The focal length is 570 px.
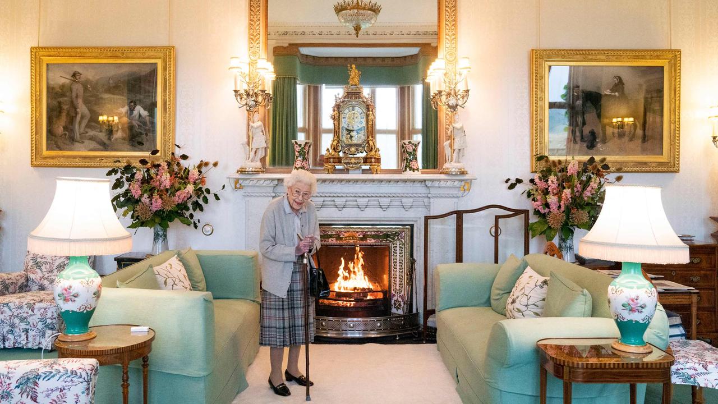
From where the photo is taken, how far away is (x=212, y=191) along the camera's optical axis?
231 inches

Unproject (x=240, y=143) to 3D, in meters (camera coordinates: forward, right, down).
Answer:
(5.83, -1.21, -0.59)

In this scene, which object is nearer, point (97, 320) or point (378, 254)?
point (97, 320)

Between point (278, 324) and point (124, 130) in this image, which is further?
point (124, 130)

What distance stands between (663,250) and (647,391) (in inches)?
68.8

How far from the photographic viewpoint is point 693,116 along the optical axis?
5.75 meters

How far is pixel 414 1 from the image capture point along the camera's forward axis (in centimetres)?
582

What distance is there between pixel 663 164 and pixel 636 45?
1233mm

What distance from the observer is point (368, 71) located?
5.86 metres

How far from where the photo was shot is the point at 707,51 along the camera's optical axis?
18.9 feet

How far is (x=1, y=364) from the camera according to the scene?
7.04 ft

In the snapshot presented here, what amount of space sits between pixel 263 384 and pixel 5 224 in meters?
3.58

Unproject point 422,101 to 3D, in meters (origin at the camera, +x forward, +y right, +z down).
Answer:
(5.83, 0.64, -1.02)

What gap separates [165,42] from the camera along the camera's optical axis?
19.2 ft

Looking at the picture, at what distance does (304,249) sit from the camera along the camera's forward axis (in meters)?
3.75

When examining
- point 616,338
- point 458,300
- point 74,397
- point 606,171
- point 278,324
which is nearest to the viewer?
point 74,397

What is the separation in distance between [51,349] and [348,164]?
308 centimetres

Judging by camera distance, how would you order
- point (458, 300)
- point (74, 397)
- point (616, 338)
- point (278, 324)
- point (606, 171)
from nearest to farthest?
point (74, 397) < point (616, 338) < point (278, 324) < point (458, 300) < point (606, 171)

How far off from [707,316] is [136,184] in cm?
549

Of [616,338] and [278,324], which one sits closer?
[616,338]

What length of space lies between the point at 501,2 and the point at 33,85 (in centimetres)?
480

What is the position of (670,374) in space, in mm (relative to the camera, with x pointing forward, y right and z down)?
(2537, 1379, 763)

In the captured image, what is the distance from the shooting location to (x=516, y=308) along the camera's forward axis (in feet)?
12.4
